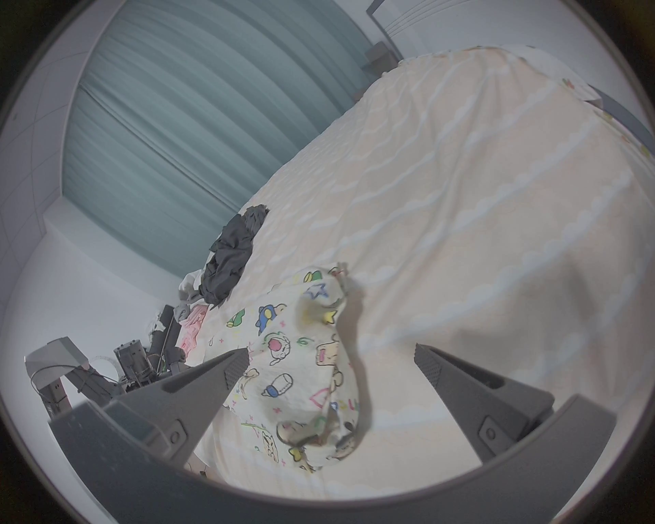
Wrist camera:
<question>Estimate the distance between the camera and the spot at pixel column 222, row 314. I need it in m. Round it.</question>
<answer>0.48 metres.</answer>
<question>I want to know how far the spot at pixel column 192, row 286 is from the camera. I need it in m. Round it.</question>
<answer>0.60 metres.</answer>
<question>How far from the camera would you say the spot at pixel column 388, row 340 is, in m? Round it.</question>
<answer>0.16 metres.</answer>
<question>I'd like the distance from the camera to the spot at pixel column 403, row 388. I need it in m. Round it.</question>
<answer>0.13 metres.</answer>
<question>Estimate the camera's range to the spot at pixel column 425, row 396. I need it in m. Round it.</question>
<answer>0.11 metres.</answer>
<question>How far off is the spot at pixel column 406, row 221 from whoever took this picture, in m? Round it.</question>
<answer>0.21 metres.</answer>
